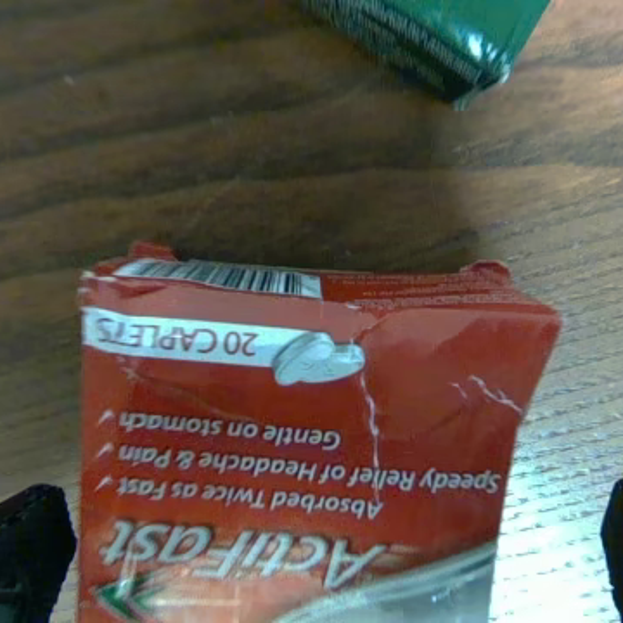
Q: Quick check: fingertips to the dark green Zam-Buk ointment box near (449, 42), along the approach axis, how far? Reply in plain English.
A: In the pointing direction, the distance still to close between the jaws and the dark green Zam-Buk ointment box is 1.0 inches.
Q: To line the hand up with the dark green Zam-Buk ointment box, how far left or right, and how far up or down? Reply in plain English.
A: In the plane at right angles to the fingers, the tool must move to align with the dark green Zam-Buk ointment box by 0.8 inches right and 2.8 inches up.
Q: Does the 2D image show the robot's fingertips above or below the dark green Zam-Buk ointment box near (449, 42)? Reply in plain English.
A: The robot's fingertips appear below the dark green Zam-Buk ointment box near (449, 42) in the 2D image.
